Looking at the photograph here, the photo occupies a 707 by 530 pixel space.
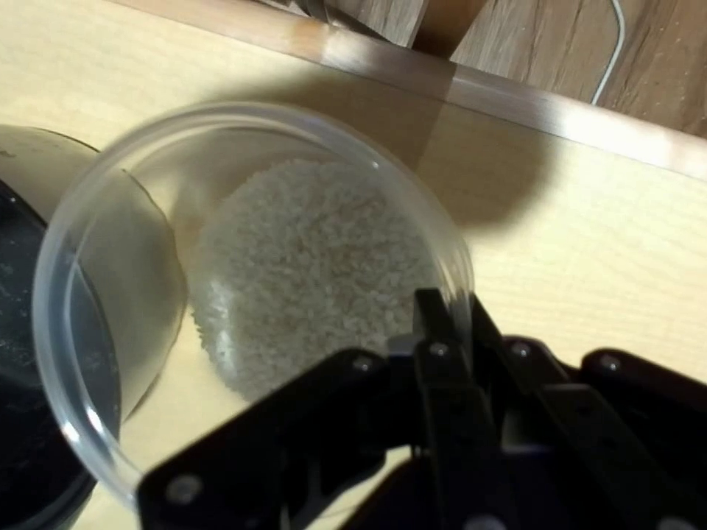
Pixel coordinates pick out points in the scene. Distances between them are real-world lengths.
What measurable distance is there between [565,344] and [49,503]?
1.142 feet

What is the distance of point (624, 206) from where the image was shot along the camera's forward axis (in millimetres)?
370

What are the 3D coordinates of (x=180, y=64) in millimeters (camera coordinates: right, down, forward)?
(-112, -129, 347)

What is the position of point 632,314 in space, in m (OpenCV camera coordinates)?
(0.202, 0.036, 0.394)

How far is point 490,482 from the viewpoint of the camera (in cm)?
7.7

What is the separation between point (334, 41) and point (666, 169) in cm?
23.4

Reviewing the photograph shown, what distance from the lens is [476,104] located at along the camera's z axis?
1.155ft

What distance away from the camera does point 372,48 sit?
13.49 inches

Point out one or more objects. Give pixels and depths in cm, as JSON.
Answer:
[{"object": "pot", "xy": [42, 157], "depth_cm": 28.6}]

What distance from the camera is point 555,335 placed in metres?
0.401

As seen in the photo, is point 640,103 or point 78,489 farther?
point 640,103

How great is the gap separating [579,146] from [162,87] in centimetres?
27.7

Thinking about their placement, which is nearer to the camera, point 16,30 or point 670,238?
point 16,30

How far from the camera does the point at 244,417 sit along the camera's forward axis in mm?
101

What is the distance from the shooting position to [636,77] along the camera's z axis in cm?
106.6

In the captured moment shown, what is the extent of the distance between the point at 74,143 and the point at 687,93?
1141mm

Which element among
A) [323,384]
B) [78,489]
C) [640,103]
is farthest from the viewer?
[640,103]

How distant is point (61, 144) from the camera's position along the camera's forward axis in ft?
1.078
